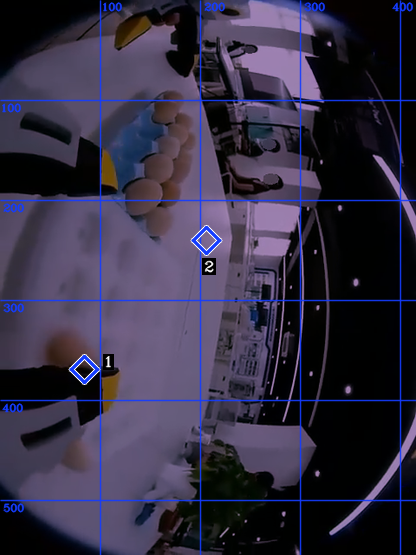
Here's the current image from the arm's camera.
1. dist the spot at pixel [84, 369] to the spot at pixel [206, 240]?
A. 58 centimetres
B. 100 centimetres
A
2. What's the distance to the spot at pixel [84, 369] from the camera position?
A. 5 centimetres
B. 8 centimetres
B
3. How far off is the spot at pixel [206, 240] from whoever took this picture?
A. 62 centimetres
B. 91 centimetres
A
